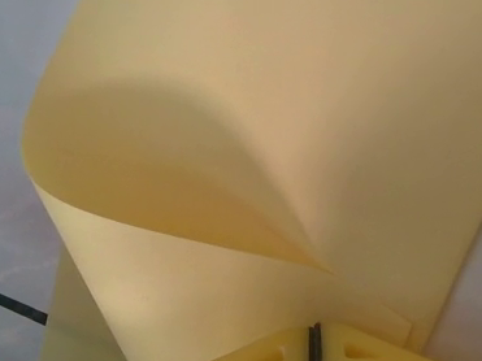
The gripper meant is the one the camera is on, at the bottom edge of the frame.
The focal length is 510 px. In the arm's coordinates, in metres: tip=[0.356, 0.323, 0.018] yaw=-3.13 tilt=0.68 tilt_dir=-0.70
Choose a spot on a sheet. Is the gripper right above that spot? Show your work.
Sheet: at (346, 42)
Spot straight below the gripper: (329, 345)
Gap right in the picture ~ 0.007 m
Gap up in the picture ~ 0.056 m
Picture right, in the arm's axes = (cos(yaw), sin(yaw)) = (cos(-3.13), sin(-3.13)) = (-1.000, -0.012)
Picture up, in the arm's axes = (-sin(yaw), cos(yaw)) = (0.012, -1.000)
Move = gap right * picture right + gap up * picture up = 0.007 * (-1.000, -0.012) + 0.056 * (0.012, -1.000) = (-0.006, -0.056) m
Goal = tip + move = (0.356, 0.323) + (-0.006, -0.056) = (0.350, 0.267) m
Length of the move = sqrt((-0.006)**2 + (-0.056)**2) = 0.056 m
Lined up (within 0.02 m)? 0.056 >= 0.02, so no
